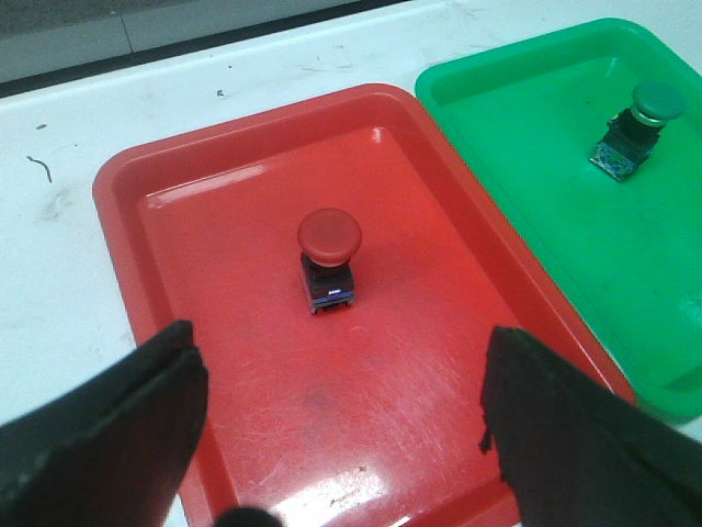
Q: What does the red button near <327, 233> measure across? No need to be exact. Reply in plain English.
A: Around 4 cm, I'd say.
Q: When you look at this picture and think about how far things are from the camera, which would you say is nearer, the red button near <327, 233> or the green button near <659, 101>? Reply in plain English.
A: The red button, it seems.
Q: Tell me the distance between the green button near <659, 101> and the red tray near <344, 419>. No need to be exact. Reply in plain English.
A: The distance is about 35 cm.
